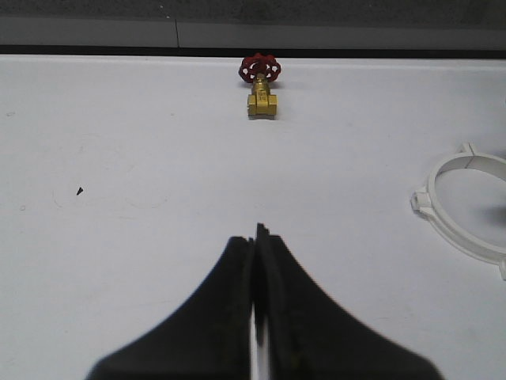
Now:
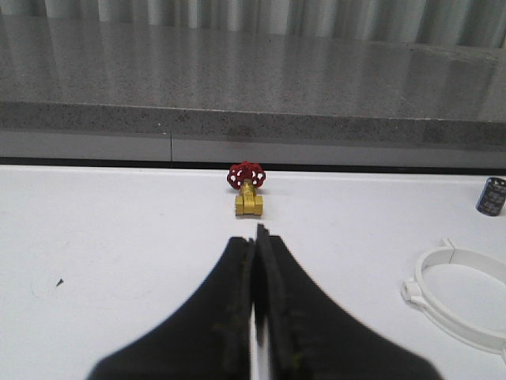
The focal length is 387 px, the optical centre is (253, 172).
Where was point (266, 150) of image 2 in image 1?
[283, 34]
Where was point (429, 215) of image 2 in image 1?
[454, 112]
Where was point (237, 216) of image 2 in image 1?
[250, 116]
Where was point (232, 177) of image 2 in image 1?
[245, 70]
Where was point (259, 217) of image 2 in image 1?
[273, 117]
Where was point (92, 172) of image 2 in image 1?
[96, 63]
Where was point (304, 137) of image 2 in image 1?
[326, 19]
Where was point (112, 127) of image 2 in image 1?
[109, 11]
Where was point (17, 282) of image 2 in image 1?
[39, 190]
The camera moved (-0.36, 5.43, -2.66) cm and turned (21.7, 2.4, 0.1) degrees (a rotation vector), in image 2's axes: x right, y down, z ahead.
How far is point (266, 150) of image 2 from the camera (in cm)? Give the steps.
Match in image 1: (283, 34)
Lens distortion: small
Corrected for the turn = (283, 34) rotated by (-21.7, -2.4, -0.1) degrees = (265, 186)
Parallax in y = 186 - 150 = 36 px
Pixels from centre = 186 - 172 = 14 px
Depth = (focal length * move down - pixels from centre * move ahead) / parallax = (387 * 5.43 - 14 * (-2.66)) / 36 = (2101.41 - (-37.24)) / 36 = 2138.65 / 36 = 59.4 cm
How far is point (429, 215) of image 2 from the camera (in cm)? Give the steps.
Match in image 1: (454, 112)
Lens distortion: small
Corrected for the turn = (454, 112) rotated by (-21.7, -2.4, -0.1) degrees = (436, 260)
Parallax in y = 260 - 215 = 45 px
Pixels from centre = 260 - 172 = 88 px
Depth = (focal length * move down - pixels from centre * move ahead) / parallax = (387 * 5.43 - 88 * (-2.66)) / 45 = (2101.41 - (-234.08)) / 45 = 2335.49 / 45 = 51.9 cm
